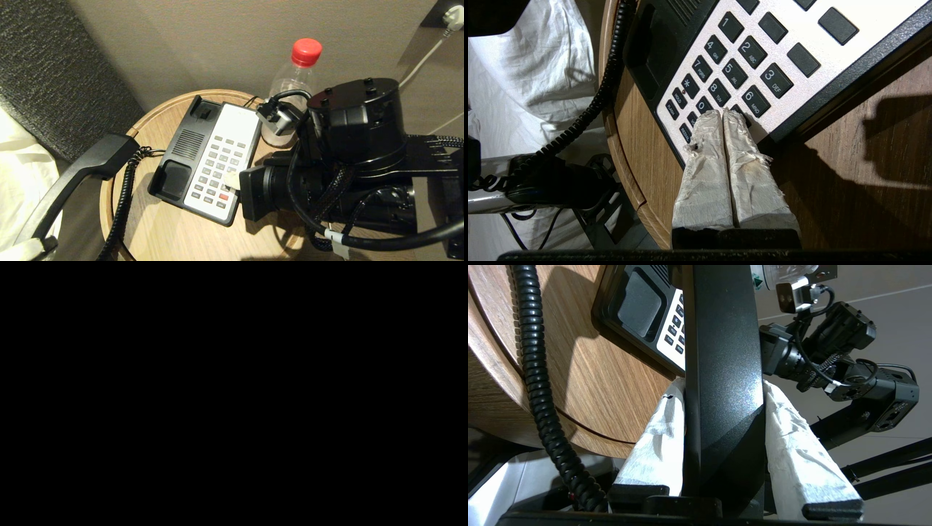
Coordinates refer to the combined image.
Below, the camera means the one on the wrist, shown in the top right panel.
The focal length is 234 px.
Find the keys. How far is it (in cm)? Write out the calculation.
Position in the image: (736, 72)
Edge pixels: (726, 63), (742, 84)
Apparent size = sqrt((742 - 726)^2 + (84 - 63)^2) = 26 px
True size: about 1.6 cm
Distance from the camera = focal length * true size / apparent size = 234 * 1.6 / 26 = 14.4 cm
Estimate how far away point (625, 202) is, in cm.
49.3
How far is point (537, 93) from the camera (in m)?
0.416
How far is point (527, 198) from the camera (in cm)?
36.2
